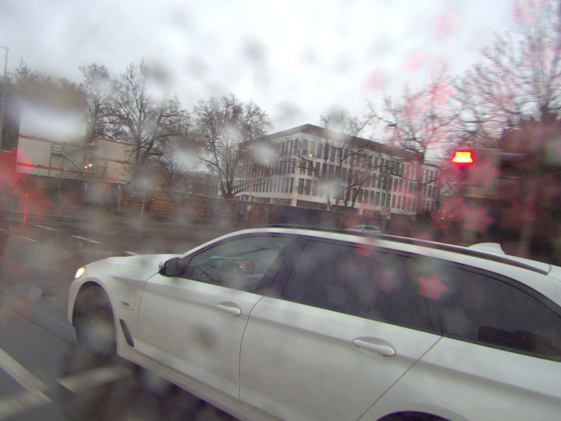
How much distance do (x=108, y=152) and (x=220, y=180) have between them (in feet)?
60.7

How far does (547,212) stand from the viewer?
64.8ft

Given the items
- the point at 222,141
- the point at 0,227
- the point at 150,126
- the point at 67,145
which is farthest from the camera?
the point at 222,141

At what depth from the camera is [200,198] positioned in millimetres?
28160

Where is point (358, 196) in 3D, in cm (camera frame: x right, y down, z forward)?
(1033, -169, 4610)

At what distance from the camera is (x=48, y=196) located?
1236 inches

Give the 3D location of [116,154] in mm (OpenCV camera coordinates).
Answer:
(-24922, -8113, 52175)

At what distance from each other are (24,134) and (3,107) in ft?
67.4

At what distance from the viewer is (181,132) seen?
2664cm

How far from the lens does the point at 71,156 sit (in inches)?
1517

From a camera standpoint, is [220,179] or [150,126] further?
[220,179]

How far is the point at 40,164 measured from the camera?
1455 inches

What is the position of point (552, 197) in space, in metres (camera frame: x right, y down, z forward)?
(14.66, -0.68, 18.99)

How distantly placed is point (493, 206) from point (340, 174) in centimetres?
1962

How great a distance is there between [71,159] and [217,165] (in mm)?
27129

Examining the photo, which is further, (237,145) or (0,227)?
(237,145)

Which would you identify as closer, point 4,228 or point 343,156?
point 4,228

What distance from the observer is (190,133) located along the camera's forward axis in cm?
2740

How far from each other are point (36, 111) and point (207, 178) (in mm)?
33590

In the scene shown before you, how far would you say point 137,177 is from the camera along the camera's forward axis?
26.2 metres

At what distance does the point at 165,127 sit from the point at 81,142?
2065 cm

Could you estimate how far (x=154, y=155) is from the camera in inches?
1044

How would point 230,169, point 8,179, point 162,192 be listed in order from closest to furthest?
point 162,192
point 8,179
point 230,169
